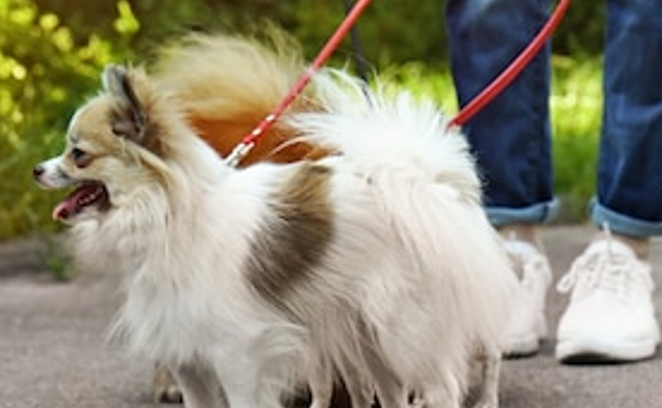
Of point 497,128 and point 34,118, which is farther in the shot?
point 34,118

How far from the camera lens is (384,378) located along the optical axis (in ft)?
12.8

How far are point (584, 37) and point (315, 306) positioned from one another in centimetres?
913

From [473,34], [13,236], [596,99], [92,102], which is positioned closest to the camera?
[92,102]

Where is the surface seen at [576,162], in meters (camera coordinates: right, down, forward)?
(0.99, -0.17, 8.66)

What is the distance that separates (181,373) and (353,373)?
1.16ft

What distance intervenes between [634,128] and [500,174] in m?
0.31

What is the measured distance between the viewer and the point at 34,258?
7.16m

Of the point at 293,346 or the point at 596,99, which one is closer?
the point at 293,346

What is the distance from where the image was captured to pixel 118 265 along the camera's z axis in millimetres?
3745

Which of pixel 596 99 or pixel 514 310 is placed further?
pixel 596 99

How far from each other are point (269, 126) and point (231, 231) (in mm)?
524

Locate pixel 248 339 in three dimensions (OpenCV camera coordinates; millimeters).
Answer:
(-139, 229, 3681)

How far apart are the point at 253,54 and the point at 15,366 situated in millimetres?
1245

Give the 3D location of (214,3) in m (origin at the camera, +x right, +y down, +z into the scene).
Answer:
(-0.66, -1.14, 12.33)

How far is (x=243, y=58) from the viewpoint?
4339 mm

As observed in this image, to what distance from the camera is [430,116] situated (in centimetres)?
393

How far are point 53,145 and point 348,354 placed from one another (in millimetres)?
3931

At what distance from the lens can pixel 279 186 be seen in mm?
3808

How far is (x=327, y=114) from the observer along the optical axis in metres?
4.01

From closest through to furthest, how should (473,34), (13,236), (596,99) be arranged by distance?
1. (473,34)
2. (13,236)
3. (596,99)

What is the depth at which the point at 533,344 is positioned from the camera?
4.88 meters

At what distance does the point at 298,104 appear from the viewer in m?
4.21
